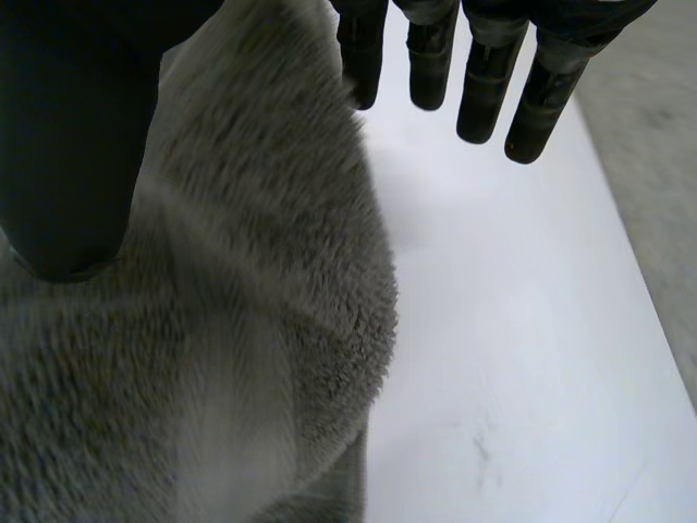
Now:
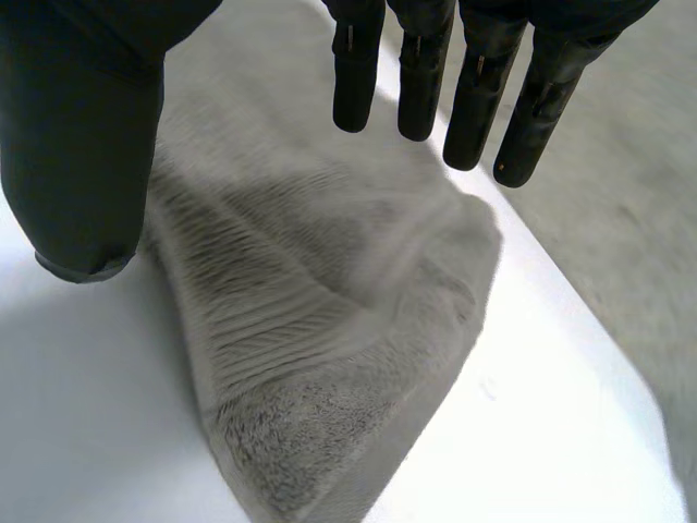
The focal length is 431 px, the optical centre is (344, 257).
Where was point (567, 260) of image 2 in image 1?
[672, 310]
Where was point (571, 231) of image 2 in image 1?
[688, 279]
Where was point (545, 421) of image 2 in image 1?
[543, 493]
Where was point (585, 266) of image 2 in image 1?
[691, 323]
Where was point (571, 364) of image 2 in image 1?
[613, 434]
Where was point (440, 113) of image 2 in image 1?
[575, 104]
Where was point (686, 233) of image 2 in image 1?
out of view
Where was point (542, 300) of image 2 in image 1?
[612, 353]
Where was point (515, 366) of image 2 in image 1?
[534, 427]
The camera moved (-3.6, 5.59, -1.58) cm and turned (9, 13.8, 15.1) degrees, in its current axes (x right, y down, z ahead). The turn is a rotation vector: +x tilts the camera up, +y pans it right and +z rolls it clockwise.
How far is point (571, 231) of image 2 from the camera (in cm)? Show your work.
Same point in image 1: (688, 279)
Lens distortion: small
With the camera's turn undone = (688, 279) rotated by (-9, -13.8, -15.1) degrees = (548, 273)
Shift in y = 273 − 231 = 42 px
Pixels from centre = 273 − 257 = 16 px
Depth = (focal length × move down − pixels from centre × move ahead) ÷ shift = (431 × 5.59 − 16 × (-1.58)) ÷ 42 = (2409.29 − (-25.28)) ÷ 42 = 2434.57 ÷ 42 = 58.0 cm
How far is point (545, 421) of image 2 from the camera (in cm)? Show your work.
Same point in image 1: (543, 493)
Lens distortion: small
With the camera's turn undone = (543, 493) rotated by (-9, -13.8, -15.1) degrees = (502, 511)
Shift in y = 511 − 421 = 90 px
Pixels from centre = 511 − 257 = 254 px
Depth = (focal length × move down − pixels from centre × move ahead) ÷ shift = (431 × 5.59 − 254 × (-1.58)) ÷ 90 = (2409.29 − (-401.32)) ÷ 90 = 2810.61 ÷ 90 = 31.2 cm
